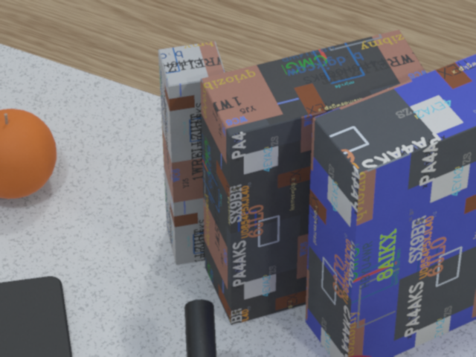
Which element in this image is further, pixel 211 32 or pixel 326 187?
pixel 211 32

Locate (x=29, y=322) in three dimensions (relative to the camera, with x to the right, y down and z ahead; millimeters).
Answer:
(-160, 110, 1409)

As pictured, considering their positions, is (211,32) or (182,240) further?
(211,32)

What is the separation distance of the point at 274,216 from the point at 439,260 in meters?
0.12

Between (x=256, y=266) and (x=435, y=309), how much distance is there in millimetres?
138

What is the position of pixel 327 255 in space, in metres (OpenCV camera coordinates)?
(0.065, 0.055, 1.325)

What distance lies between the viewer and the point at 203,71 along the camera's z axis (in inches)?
52.27

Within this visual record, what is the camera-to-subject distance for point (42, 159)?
1474 millimetres

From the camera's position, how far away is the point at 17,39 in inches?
103.39

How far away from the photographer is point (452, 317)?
1400 mm

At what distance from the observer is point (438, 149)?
4.089ft

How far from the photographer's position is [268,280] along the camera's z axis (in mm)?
1392

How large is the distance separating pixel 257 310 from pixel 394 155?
9.21 inches

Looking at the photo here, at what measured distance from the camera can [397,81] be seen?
1.30 meters

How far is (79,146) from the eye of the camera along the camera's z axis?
1.55 metres

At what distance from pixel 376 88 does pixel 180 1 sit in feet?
4.62

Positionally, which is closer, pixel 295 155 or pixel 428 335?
pixel 295 155
